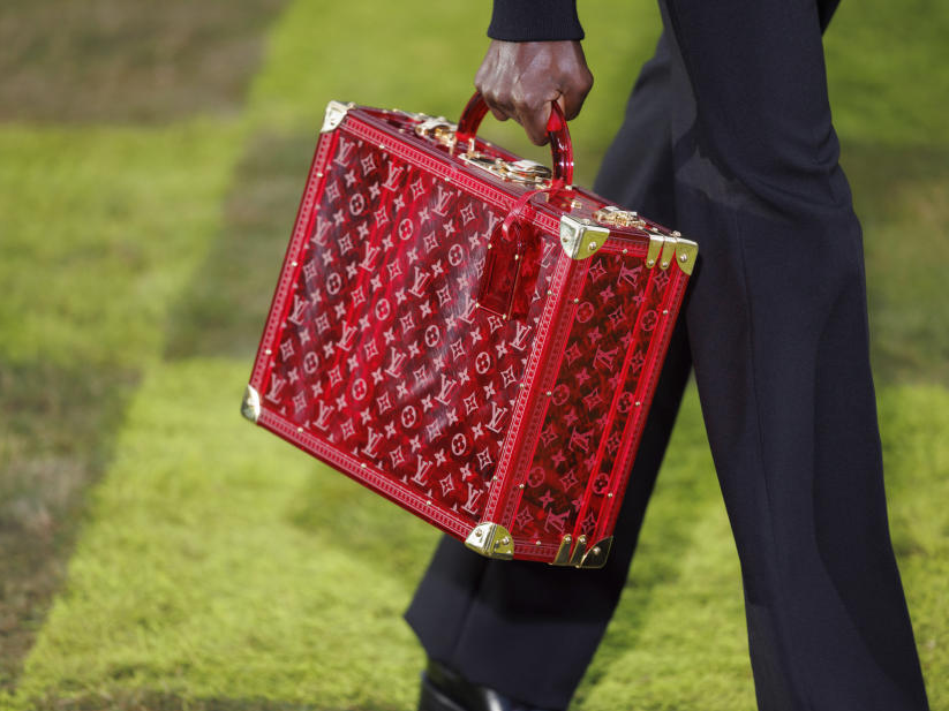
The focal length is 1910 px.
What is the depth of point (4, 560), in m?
2.191
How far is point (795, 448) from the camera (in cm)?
162.6
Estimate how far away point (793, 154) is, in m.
1.594
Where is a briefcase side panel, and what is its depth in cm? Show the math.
Location: (581, 398)
Endpoints: (542, 541), (625, 248)
Size in the image = √((625 - 542)² + (541 - 248)²) = 305 px
Actual size ≈ 25.9 cm
Distance from the camera = focal length × actual size / size in the image = 1910 × 25.9 / 305 = 162.2 cm
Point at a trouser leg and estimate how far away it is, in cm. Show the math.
Location: (540, 598)
Endpoints: (503, 690), (664, 50)
Size in the image = √((664 - 503)² + (690 - 50)²) = 660 px
Actual size ≈ 64.5 cm
Distance from the camera = focal length × actual size / size in the image = 1910 × 64.5 / 660 = 186.7 cm
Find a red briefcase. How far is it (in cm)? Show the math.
Location: (467, 331)
Endpoints: (325, 113), (609, 549)
Size in the image = √((609 - 325)² + (549 - 113)²) = 520 px
Actual size ≈ 45.3 cm
Distance from the camera = focal length × actual size / size in the image = 1910 × 45.3 / 520 = 166.4 cm
